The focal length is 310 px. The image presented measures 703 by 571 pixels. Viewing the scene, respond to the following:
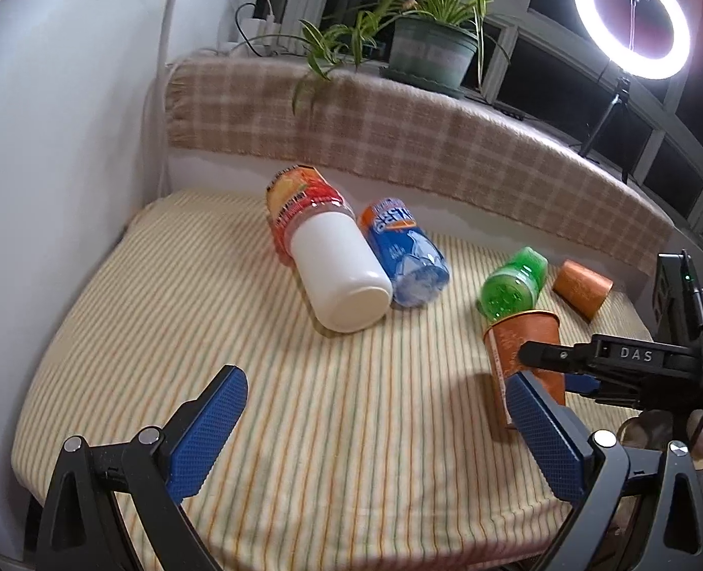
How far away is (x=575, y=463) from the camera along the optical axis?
55mm

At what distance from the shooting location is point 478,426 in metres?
0.234

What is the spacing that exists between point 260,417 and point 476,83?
1228mm

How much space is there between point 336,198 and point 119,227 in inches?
13.11

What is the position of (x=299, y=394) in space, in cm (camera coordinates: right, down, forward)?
(-4.1, 8.5, 23.3)

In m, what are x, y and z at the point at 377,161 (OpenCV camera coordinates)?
(0.033, -0.166, 0.397)

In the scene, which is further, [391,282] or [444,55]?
[444,55]

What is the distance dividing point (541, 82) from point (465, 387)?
1.218 meters

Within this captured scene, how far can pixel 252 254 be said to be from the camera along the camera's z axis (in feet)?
1.127

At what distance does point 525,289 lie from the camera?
296mm

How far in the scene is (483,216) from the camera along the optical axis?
0.436 meters

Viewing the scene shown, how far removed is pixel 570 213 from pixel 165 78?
0.655 metres

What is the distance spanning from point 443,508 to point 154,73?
60.2 centimetres

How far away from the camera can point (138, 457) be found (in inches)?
2.27

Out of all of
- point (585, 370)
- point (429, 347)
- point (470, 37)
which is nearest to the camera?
point (585, 370)

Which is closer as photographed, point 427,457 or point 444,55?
point 427,457

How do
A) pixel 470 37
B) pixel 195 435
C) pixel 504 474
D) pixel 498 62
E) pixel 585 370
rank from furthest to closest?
pixel 498 62 > pixel 470 37 > pixel 504 474 > pixel 585 370 > pixel 195 435

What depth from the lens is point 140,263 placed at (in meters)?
0.297

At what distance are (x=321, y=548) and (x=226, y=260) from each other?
29.1cm

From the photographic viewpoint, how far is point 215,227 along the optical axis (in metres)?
0.369

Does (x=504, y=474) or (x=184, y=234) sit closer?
(x=504, y=474)

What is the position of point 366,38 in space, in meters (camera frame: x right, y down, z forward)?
(0.012, -0.283, 0.277)

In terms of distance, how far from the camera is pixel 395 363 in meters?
0.272
